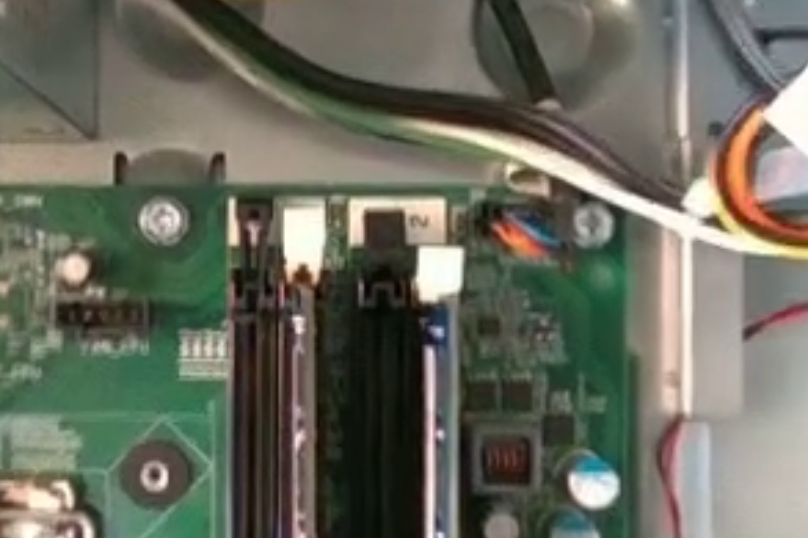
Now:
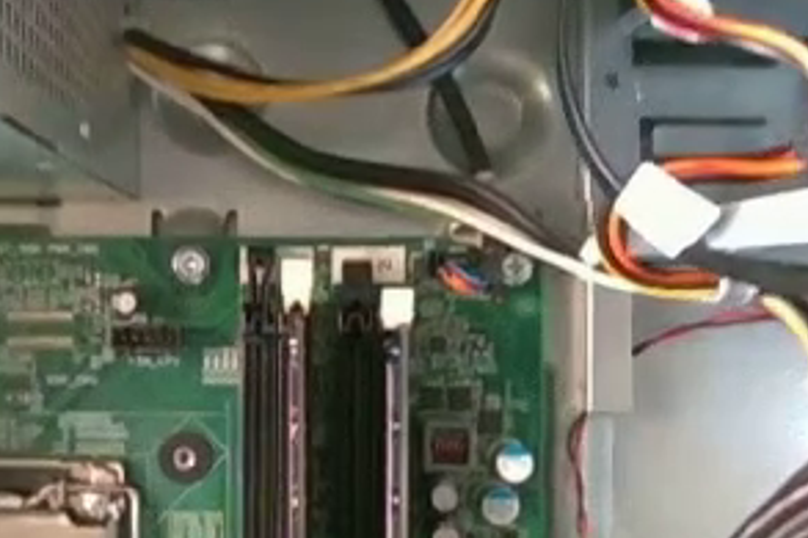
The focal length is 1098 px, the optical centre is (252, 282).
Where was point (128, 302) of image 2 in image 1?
[78, 268]
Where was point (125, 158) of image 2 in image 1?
[79, 84]
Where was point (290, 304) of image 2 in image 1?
[295, 270]
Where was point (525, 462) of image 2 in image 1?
[606, 482]
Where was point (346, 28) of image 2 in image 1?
out of view
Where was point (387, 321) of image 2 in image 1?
[426, 292]
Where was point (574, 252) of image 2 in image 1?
[675, 200]
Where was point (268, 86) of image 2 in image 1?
out of view
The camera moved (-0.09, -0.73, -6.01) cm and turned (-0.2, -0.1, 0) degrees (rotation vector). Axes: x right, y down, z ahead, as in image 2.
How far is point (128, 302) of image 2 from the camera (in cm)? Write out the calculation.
Match in image 1: (78, 268)
Lens distortion: small
Without the rotation = (78, 268) rotated by (0.2, 0.1, 0) degrees = (80, 264)
Parallax in x = 80 - 128 = -48 px
Pixels from centre = 80 - 252 = -172 px
Depth = (focal length * move right - pixels from centre * move ahead) / parallax = (1098 * (-0.09) - (-172) * (-6.01)) / (-48) = (-98.82 - 1033.72) / (-48) = -1132.54 / (-48) = 23.6 cm
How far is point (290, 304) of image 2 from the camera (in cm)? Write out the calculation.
Match in image 1: (295, 270)
Lens distortion: small
Without the rotation = (295, 270) rotated by (0.2, 0.1, 0) degrees = (297, 266)
Parallax in y = 266 - 304 = -38 px
Pixels from centre = 266 - 282 = -16 px
Depth = (focal length * move down - pixels from centre * move ahead) / parallax = (1098 * (-0.73) - (-16) * (-6.01)) / (-38) = (-801.54 - 96.16) / (-38) = -897.7 / (-38) = 23.6 cm
